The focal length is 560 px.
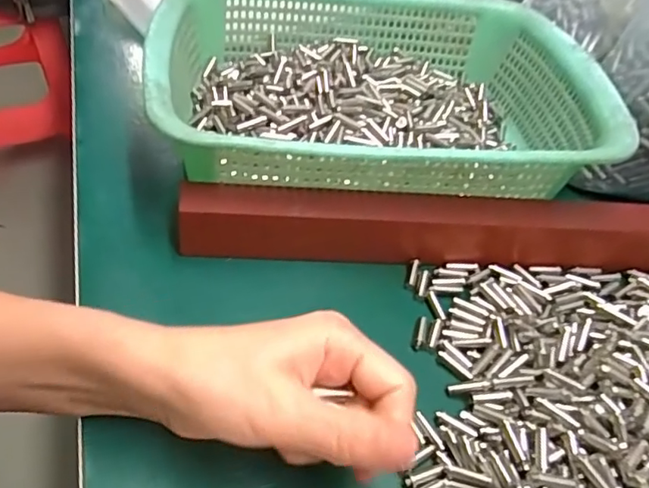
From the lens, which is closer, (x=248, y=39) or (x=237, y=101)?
(x=237, y=101)

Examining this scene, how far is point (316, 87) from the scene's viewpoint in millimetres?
405

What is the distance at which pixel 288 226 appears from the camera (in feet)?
1.057

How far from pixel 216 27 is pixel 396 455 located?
14.75 inches

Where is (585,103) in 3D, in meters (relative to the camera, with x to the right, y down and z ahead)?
(0.168, -0.091, 0.385)

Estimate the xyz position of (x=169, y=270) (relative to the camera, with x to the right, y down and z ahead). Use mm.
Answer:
(-96, 17, 335)

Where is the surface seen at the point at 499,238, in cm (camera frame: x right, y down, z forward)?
(11.3, -0.3, 37.9)

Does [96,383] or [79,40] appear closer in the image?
[96,383]

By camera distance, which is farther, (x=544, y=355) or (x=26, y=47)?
(x=26, y=47)

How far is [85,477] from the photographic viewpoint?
0.759 ft

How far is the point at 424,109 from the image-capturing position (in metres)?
0.427

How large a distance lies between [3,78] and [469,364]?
170.0cm

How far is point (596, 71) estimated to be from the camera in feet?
1.304

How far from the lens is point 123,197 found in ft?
1.150

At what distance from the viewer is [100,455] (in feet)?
0.788

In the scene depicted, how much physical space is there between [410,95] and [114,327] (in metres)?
0.309

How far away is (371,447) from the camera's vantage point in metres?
0.195

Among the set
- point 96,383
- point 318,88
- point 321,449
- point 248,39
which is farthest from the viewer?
point 248,39

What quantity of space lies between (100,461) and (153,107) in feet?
0.601

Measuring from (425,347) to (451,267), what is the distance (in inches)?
2.58

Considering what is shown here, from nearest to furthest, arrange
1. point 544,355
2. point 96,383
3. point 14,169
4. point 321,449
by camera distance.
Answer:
point 321,449 → point 96,383 → point 544,355 → point 14,169

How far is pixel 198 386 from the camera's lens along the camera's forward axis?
0.204 meters

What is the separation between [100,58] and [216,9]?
0.362ft
